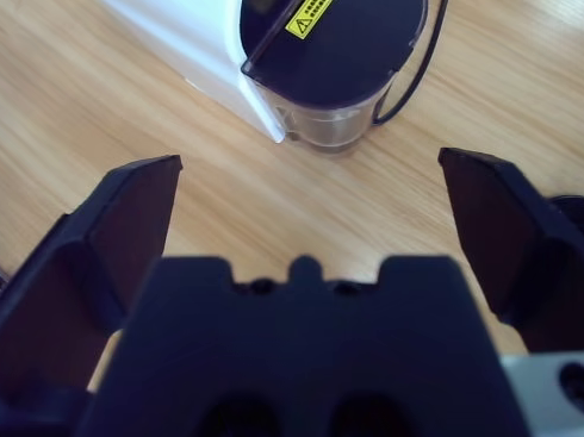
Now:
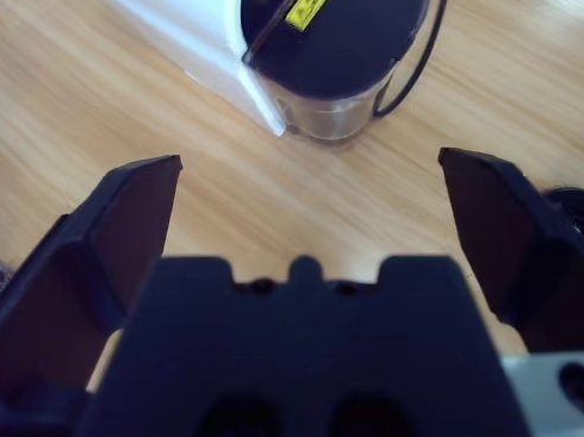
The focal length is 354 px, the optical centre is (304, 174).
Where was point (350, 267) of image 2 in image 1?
[351, 270]
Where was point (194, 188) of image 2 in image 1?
[194, 194]
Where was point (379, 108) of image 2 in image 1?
[379, 116]
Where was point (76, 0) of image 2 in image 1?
[78, 9]
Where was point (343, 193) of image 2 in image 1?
[343, 200]
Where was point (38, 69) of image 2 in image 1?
[40, 77]
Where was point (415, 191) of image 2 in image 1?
[414, 198]
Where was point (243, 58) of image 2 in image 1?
[243, 68]
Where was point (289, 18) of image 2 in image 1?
[288, 28]
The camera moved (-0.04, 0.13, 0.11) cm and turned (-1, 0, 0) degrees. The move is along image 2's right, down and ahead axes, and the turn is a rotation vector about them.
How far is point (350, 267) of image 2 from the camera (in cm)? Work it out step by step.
In image 1: (351, 270)
Lens distortion: small
With the camera's turn undone = (351, 270) rotated by (1, 0, 0) degrees = (351, 263)
Shift in y = 263 - 267 = -4 px, too small to triangulate
Depth ≈ 33.8 cm
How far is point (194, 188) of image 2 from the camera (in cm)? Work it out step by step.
In image 1: (194, 194)
Lens distortion: small
With the camera's turn undone = (194, 194) rotated by (1, 0, 0) degrees = (194, 188)
Shift in x = 194 - 194 = 0 px, too small to triangulate
Depth ≈ 36.1 cm
